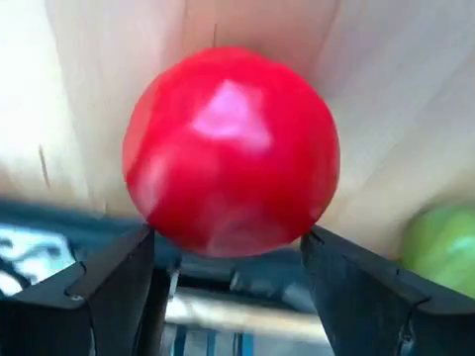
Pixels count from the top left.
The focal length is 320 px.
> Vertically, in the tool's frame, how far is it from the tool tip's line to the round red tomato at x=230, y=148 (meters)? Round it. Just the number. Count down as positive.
-0.03
